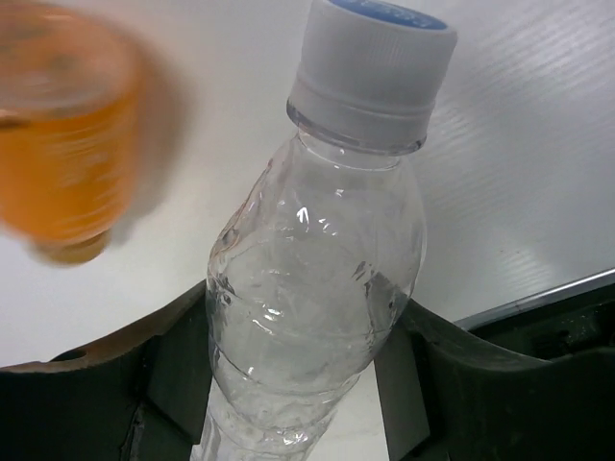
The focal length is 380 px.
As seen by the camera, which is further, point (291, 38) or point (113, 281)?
point (113, 281)

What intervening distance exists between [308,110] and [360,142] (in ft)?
0.084

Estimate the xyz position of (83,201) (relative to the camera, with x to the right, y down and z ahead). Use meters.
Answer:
(-0.086, -0.012, 0.144)

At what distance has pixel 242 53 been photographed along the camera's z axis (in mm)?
157

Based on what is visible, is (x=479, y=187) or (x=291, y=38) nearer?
(x=291, y=38)

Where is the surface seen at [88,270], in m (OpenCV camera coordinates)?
(-0.148, 0.025, 0.253)

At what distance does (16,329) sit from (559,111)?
400mm

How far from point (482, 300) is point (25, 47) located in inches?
9.38

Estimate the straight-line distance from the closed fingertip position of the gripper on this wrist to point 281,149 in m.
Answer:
0.066

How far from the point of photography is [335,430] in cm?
33.8

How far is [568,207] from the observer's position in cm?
17.9

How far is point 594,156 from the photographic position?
0.163 meters

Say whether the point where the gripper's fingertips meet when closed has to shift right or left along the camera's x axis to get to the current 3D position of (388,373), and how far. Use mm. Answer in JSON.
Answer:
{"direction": "right", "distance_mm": 28}

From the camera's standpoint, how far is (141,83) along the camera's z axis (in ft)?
0.558

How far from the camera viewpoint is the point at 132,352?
0.247 feet

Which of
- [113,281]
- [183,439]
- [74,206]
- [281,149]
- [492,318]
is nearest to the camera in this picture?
[183,439]

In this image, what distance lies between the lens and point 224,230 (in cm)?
21.5

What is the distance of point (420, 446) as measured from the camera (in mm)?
76

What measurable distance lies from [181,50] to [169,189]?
0.073 m

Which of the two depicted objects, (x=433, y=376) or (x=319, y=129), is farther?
(x=319, y=129)

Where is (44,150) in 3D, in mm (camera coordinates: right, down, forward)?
(-83, -26, 117)

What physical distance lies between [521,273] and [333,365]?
0.447 ft

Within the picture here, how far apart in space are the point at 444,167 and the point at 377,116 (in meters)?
0.045

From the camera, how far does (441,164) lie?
174 mm

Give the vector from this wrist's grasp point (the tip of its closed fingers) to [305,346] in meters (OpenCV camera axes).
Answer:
(0.004, 0.017, -0.027)

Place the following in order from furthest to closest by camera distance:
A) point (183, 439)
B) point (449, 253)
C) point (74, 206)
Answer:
point (449, 253) > point (74, 206) > point (183, 439)

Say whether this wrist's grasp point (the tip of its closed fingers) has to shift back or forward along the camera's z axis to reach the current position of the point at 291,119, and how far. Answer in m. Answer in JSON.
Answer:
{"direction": "forward", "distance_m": 0.021}
